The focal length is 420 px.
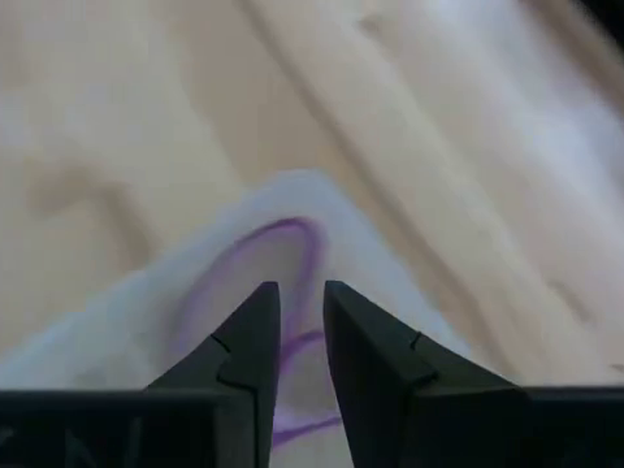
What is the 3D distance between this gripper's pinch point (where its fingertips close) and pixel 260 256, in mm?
70

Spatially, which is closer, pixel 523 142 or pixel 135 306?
pixel 135 306

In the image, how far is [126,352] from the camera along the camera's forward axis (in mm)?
164

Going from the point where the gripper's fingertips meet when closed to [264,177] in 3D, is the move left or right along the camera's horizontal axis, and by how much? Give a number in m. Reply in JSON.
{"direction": "left", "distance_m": 0.020}

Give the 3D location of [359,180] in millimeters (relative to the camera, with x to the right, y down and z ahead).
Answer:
(20, -23, 187)

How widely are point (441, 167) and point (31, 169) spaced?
0.18 meters

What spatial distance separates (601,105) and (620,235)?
0.06m

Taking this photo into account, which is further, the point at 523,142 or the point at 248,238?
the point at 523,142

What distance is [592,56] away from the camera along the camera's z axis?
0.685ft

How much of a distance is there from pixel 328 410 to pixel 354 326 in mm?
98

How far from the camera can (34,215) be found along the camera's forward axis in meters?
0.17

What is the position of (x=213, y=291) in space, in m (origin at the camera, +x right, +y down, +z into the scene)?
(-0.041, 0.024, 0.172)

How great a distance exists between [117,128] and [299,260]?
0.327 feet

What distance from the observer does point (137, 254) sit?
172 mm

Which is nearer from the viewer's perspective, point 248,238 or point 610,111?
point 248,238

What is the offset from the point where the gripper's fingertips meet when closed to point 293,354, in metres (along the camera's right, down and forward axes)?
(-0.007, 0.030, 0.060)

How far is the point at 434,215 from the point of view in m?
0.19

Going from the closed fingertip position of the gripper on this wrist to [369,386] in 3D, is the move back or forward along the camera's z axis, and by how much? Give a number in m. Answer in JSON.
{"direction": "back", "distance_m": 0.033}

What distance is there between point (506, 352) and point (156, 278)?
146mm

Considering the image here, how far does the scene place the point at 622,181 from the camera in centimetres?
19.9

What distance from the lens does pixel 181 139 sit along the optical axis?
182mm

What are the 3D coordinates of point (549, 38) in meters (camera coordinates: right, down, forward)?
(0.110, -0.091, 0.208)

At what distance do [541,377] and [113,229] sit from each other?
18.6cm

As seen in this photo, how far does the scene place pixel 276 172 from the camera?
18.4 centimetres

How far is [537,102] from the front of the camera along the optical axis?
0.20 metres
